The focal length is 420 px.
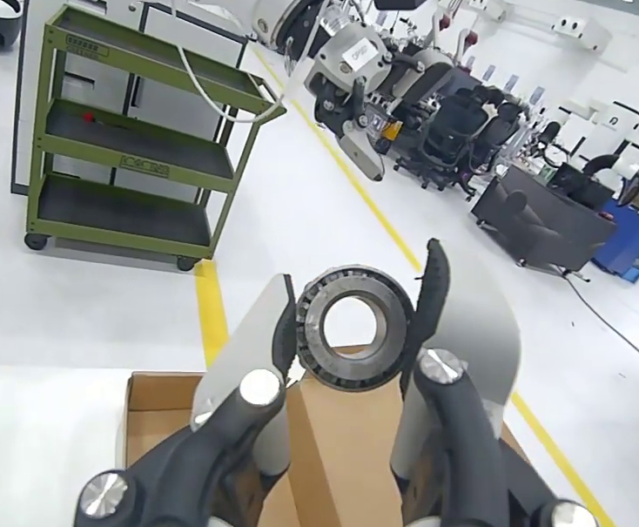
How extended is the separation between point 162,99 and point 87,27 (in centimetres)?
35.0

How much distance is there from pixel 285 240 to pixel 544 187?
7.439 ft

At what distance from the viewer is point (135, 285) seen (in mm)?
1546

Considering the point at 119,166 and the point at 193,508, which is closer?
the point at 193,508

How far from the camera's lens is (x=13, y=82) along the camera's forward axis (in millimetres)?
2412

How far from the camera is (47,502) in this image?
42.2 centimetres

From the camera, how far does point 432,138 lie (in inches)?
155.05

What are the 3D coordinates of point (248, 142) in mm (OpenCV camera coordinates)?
(-261, -429, 1513)

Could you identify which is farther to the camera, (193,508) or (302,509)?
(302,509)

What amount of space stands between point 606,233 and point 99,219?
11.951 feet

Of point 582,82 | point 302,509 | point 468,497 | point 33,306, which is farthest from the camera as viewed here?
point 582,82

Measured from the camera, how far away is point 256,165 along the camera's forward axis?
2.790 meters

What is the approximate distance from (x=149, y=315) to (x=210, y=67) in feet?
2.906

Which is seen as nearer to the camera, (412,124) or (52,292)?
(52,292)

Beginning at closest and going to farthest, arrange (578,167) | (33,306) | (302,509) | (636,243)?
(302,509)
(33,306)
(578,167)
(636,243)

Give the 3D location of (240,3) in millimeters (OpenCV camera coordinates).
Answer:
(-67, -214, 348)

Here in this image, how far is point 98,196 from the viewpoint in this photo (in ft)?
5.417

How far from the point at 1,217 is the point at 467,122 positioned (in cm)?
346.0

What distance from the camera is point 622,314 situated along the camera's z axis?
3510mm

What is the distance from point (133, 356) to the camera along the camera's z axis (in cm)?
130.7

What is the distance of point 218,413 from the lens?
0.269 ft

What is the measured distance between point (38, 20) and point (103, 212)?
64.7cm

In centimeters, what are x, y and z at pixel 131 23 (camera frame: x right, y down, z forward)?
(-64.0, -81.2, 143.0)
